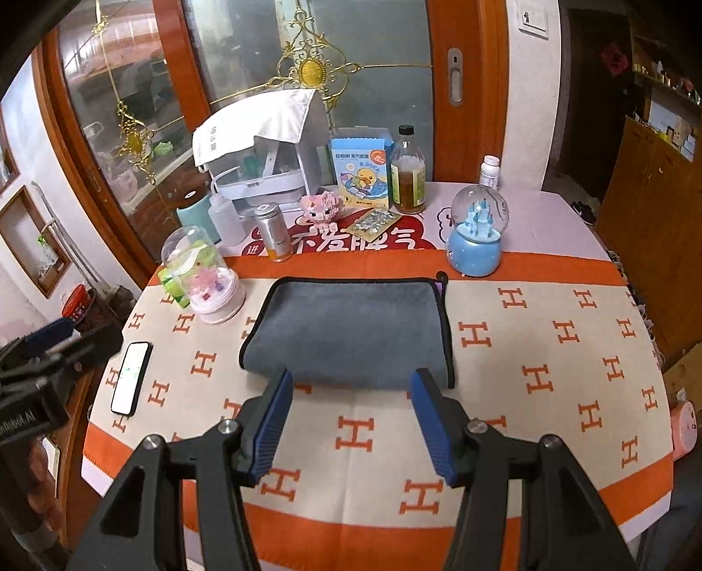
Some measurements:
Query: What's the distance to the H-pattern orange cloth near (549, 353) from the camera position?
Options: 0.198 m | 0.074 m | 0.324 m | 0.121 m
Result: 0.324 m
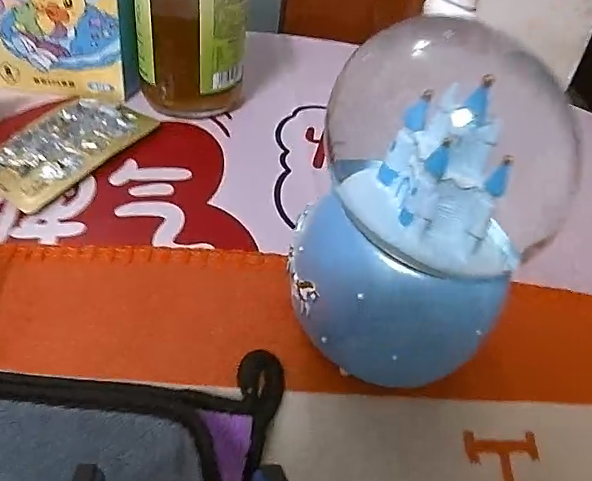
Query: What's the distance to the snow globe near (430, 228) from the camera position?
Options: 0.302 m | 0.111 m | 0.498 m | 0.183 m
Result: 0.183 m
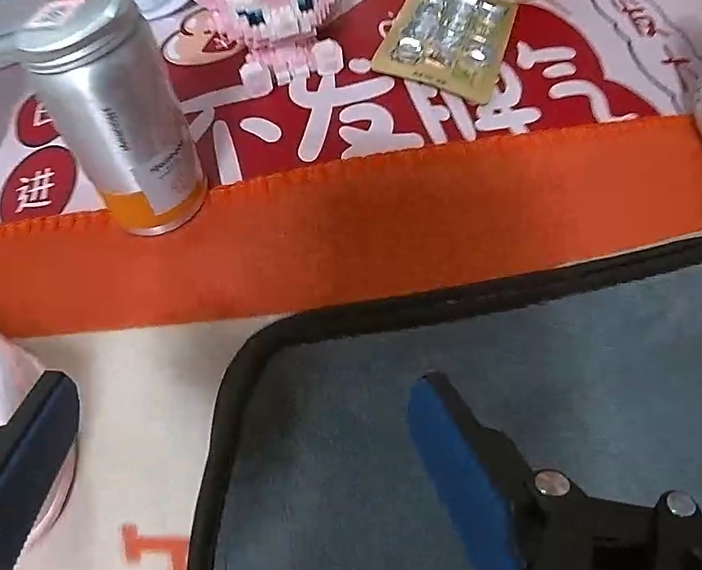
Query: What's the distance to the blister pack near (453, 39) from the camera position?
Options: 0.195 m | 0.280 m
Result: 0.280 m
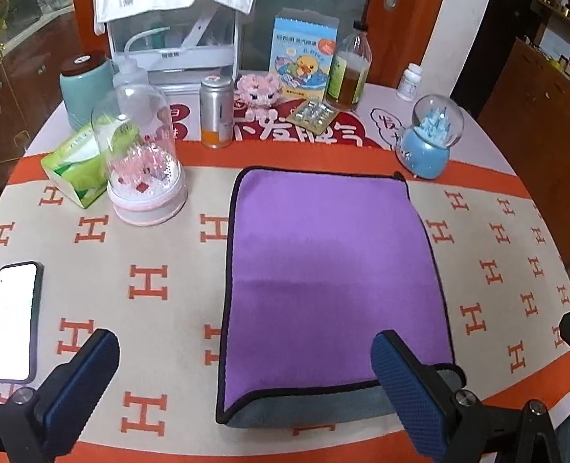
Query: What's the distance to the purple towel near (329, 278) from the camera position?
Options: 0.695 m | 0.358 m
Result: 0.358 m
